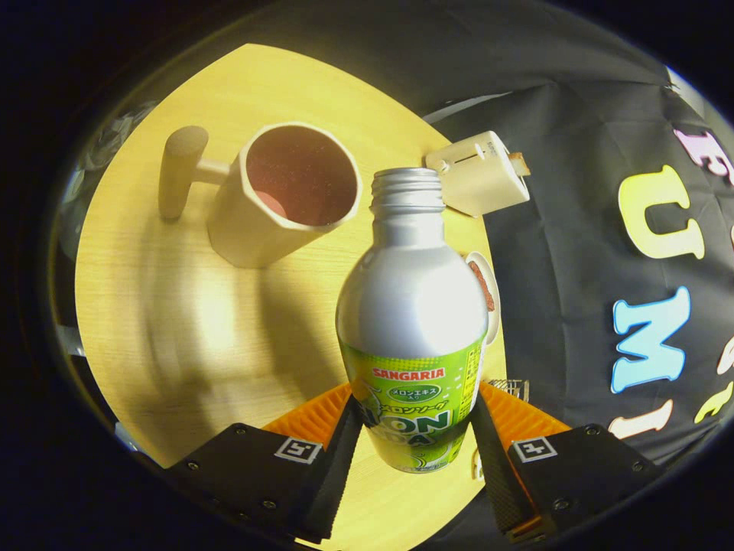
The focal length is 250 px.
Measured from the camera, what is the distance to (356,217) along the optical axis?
0.346 meters

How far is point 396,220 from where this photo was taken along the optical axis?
0.282 feet

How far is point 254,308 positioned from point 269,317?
19 millimetres

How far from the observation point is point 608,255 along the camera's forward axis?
431 millimetres

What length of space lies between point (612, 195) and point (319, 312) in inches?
31.51

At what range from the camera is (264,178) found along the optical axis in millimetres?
221

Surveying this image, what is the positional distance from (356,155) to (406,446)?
43.6 centimetres

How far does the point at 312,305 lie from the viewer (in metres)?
0.271

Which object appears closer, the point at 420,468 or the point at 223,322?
the point at 420,468

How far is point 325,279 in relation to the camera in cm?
28.9

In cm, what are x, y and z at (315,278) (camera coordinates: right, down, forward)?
(-5.9, 0.3, 28.2)

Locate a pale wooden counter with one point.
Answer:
(173, 329)

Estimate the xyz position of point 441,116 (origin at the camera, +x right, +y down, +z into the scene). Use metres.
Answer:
(0.264, -0.768, 0.812)

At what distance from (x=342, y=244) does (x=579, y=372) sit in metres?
0.710

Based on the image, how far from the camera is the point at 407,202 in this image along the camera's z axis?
8.3 cm

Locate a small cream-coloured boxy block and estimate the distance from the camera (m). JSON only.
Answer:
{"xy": [477, 171], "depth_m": 0.407}

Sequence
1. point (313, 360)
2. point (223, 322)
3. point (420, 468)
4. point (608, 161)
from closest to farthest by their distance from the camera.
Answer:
1. point (420, 468)
2. point (223, 322)
3. point (313, 360)
4. point (608, 161)

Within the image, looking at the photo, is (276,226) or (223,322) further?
(223,322)

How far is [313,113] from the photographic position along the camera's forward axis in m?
0.340
